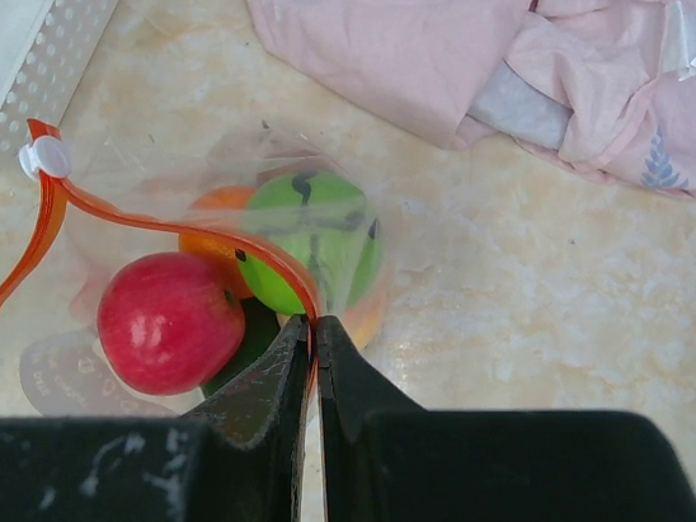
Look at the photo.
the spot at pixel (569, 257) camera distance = 412 millimeters
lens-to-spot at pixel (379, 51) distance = 358 millimeters
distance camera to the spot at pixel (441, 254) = 402 millimeters
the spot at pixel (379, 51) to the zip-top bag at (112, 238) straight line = 246 millimeters
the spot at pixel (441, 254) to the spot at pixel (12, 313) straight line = 334 millimeters
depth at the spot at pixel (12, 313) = 364 millimeters
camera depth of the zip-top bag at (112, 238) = 377 millimeters
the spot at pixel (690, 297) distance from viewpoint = 419 millimeters
